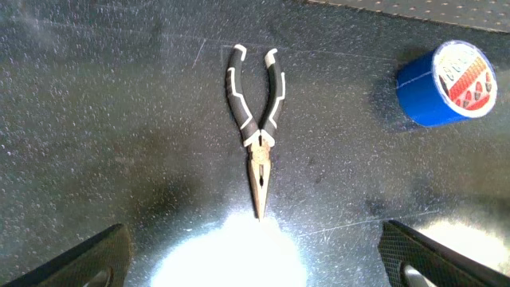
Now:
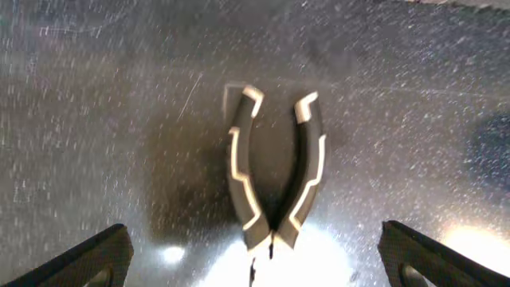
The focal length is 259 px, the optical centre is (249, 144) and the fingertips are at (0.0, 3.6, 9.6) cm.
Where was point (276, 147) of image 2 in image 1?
[255, 83]
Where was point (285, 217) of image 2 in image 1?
[266, 118]
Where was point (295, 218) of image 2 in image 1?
[272, 119]
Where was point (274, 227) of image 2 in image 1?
[261, 127]
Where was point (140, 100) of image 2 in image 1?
[167, 54]
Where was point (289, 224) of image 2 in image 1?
[269, 122]
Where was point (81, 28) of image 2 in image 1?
[125, 8]
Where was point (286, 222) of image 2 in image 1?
[267, 121]
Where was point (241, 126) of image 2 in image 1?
[235, 66]
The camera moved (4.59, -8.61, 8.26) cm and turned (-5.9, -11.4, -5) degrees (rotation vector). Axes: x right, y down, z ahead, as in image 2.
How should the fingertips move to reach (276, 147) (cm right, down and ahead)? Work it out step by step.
Same point in image 1: (255, 83)
Lens distortion: small
Without the rotation = (255, 83) rotated by (5.9, 11.4, 5) degrees = (315, 55)
Parallax in y = 55 − 147 = -92 px
Pixels from centre = 55 − 144 = -89 px
Depth = (focal length × move down − pixels from centre × move ahead) / parallax = (259 × (-8.61) − (-89) × 8.26) / (-92) = (-2229.99 − (-735.14)) / (-92) = -1494.85 / (-92) = 16.2 cm
Right of the camera = (x − centre x) × depth / focal length = (276 − 249) × 16.2 / 259 = 1.7 cm
Down from the camera = (y − centre y) × depth / focal length = (147 − 144) × 16.2 / 259 = 0.2 cm
Offset = (right, down, depth) − fingertips = (1.7, 0.2, 16.2) − (0.0, 3.6, 9.6) = (1.7, -3.4, 6.6) cm
Between the fingers? no
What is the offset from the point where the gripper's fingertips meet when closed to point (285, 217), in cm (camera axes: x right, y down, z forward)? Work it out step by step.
Same point in image 1: (266, 118)
Lens distortion: small
Without the rotation = (266, 118) rotated by (5.9, 11.4, 5) degrees = (323, 93)
Parallax in y = 93 − 217 = -124 px
Pixels from centre = 93 − 144 = -51 px
Depth = (focal length × move down − pixels from centre × move ahead) / parallax = (259 × (-8.61) − (-51) × 8.26) / (-124) = (-2229.99 − (-421.26)) / (-124) = -1808.73 / (-124) = 14.6 cm
Right of the camera = (x − centre x) × depth / focal length = (285 − 249) × 14.6 / 259 = 2.0 cm
Down from the camera = (y − centre y) × depth / focal length = (217 − 144) × 14.6 / 259 = 4.1 cm
Offset = (right, down, depth) − fingertips = (2.0, 4.1, 14.6) − (0.0, 3.6, 9.6) = (2.0, 0.5, 5.0) cm
Between the fingers? no
